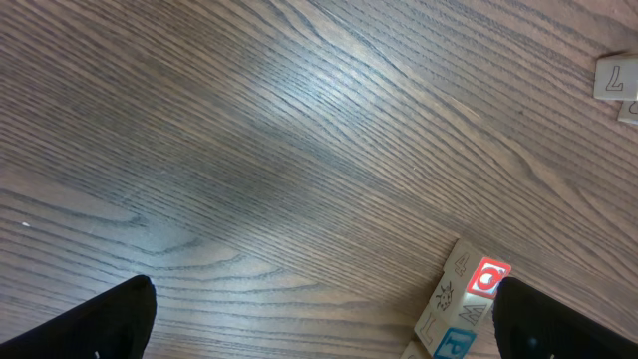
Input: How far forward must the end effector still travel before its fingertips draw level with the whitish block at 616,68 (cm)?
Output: 17.0 cm
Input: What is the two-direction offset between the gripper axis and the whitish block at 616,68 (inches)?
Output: right: 8.3 in, up: 1.7 in
